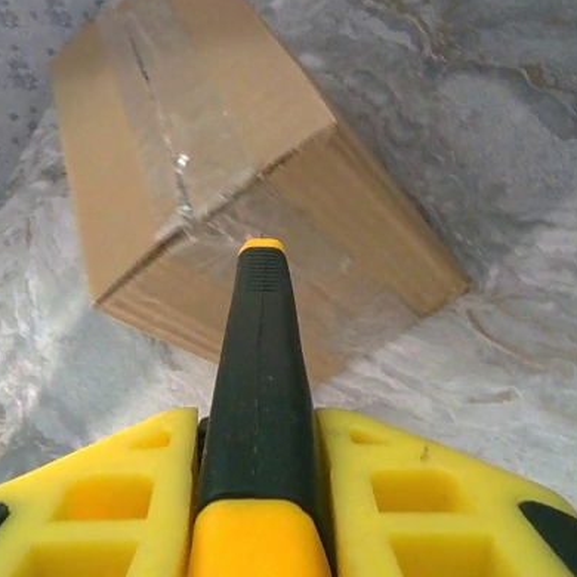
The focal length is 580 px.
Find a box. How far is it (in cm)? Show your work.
Position in the image: (203, 141)
Endpoints: (93, 300), (331, 107)
Span in pixels = √((331 − 93)² + (300 − 107)²) = 306 px
Physical span ≈ 12.8 cm
Distance from the camera = focal length × physical span ÷ span in pixels = 580 × 12.8 ÷ 306 = 24.3 cm
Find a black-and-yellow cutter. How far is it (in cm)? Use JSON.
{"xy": [295, 491], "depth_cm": 6.7}
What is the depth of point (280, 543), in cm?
6.1
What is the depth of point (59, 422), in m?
0.475
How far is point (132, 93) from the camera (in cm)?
31.3
